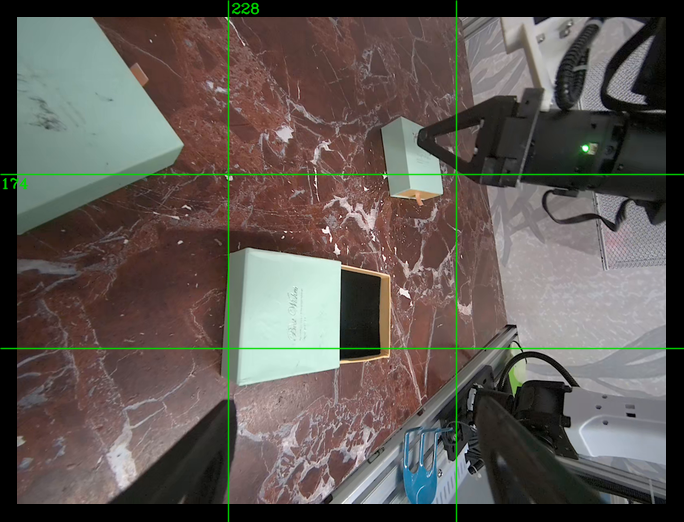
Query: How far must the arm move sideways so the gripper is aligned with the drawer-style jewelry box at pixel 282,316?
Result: left: 2.3 in
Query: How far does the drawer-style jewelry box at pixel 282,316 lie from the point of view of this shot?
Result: ~8.4 in
